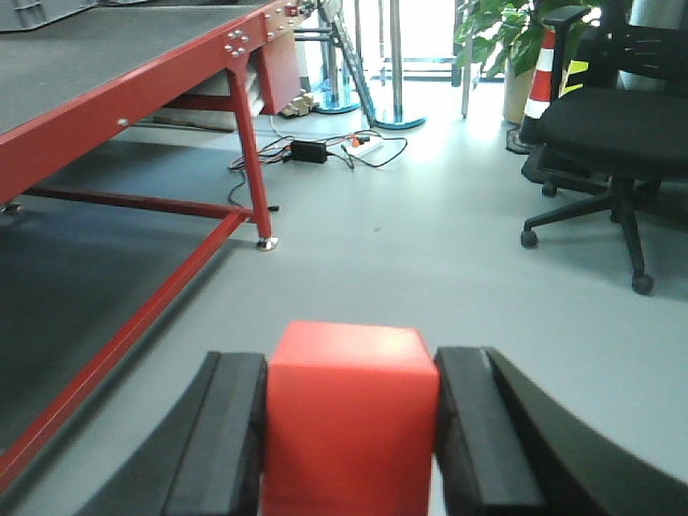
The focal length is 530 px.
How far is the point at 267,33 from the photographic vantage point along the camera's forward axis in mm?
1656

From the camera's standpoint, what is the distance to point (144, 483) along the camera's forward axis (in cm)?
7.2

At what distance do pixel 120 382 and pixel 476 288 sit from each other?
104.3cm

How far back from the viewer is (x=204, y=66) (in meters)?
1.410

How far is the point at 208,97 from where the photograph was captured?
1617 millimetres

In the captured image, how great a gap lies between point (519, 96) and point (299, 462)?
2585 millimetres

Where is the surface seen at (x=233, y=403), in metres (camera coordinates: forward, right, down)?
(0.089, -0.019, 0.028)

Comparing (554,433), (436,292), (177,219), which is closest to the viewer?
(554,433)

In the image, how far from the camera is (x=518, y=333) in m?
1.442

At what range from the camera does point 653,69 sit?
1656 mm

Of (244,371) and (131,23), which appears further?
(131,23)

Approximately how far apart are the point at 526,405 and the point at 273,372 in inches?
1.72

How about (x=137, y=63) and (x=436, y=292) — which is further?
(x=436, y=292)

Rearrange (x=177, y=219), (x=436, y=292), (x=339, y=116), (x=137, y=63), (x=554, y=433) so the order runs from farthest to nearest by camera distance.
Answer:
(x=339, y=116) > (x=177, y=219) > (x=436, y=292) > (x=137, y=63) > (x=554, y=433)

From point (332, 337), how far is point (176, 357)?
148.8 centimetres

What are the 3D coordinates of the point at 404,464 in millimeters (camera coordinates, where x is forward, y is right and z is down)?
(98, 11, 42)

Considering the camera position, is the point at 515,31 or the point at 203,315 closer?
the point at 203,315

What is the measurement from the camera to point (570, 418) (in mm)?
85

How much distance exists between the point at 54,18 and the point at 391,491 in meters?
2.009

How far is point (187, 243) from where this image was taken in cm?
195.2

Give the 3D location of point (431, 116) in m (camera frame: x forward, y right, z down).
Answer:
(2.756, 0.450, -0.626)

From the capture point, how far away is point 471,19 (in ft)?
7.588

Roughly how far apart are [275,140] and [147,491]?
2647mm
